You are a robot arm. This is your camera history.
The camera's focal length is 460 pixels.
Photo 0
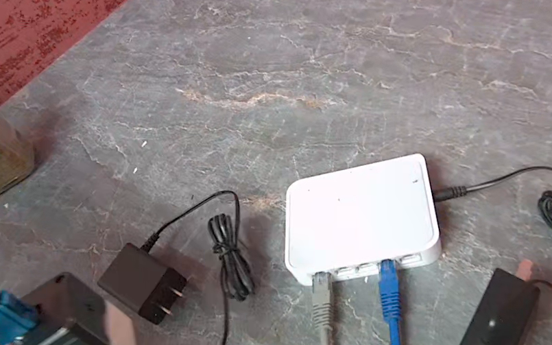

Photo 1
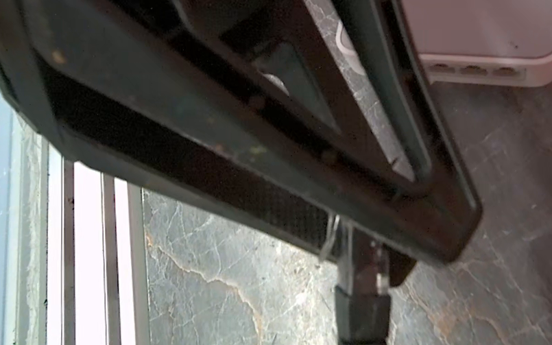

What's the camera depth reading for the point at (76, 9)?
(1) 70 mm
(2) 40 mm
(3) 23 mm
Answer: 1
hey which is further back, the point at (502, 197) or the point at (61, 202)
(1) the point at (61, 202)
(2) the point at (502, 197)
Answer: 1
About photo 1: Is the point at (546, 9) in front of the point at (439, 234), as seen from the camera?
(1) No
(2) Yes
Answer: 1
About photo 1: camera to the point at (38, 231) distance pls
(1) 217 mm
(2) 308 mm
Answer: 2
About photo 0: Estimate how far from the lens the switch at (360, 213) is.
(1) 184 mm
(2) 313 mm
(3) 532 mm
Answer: 2
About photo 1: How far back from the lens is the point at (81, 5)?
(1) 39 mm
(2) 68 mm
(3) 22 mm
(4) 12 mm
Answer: 2
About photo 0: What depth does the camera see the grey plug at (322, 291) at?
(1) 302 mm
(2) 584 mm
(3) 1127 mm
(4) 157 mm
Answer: 1
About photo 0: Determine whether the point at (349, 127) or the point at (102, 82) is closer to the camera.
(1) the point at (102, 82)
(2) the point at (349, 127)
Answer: 2
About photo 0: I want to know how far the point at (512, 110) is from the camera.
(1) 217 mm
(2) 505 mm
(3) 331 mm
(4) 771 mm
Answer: 3
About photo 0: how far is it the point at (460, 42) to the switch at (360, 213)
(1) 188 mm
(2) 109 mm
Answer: 1
